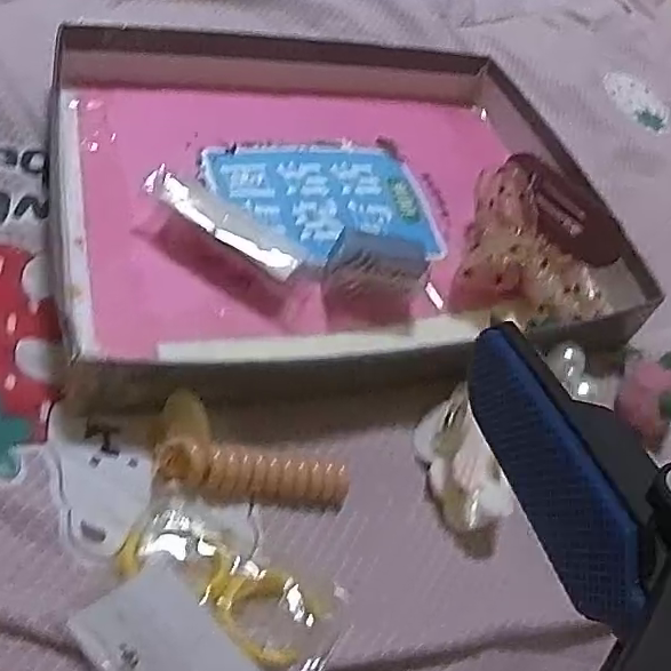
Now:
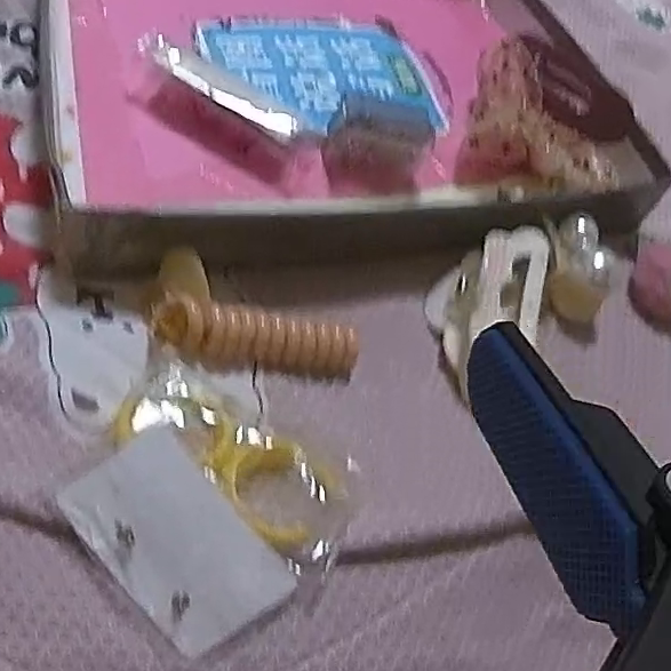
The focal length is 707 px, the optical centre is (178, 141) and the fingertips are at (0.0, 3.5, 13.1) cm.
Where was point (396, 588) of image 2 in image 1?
out of view
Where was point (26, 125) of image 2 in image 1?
[37, 257]
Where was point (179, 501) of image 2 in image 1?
[178, 629]
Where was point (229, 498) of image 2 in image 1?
[224, 625]
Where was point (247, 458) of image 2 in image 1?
[243, 587]
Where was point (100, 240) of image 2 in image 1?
[108, 382]
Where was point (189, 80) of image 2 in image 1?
[193, 217]
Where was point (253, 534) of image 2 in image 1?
[245, 657]
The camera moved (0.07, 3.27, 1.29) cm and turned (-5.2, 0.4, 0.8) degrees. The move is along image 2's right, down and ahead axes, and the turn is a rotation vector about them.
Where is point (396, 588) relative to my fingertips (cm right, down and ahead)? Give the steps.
Match in image 1: out of view, so can't triangulate
Depth ≈ 18.3 cm
Right of the camera ≈ 6.9 cm
Down from the camera ≈ 14.2 cm
From the fingertips = (right, down, depth) - fingertips = (6.9, 14.2, 18.3) - (0.0, 3.5, 13.1) = (6.9, 10.7, 5.2) cm
Between the fingers? no
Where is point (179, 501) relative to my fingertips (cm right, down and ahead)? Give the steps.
Match in image 1: (178, 629)
Lens distortion: too large to triangulate
Depth ≈ 17.8 cm
Right of the camera ≈ 0.0 cm
Down from the camera ≈ 10.0 cm
From the fingertips = (right, down, depth) - fingertips = (0.0, 10.0, 17.8) - (0.0, 3.5, 13.1) = (0.0, 6.5, 4.7) cm
Between the fingers? no
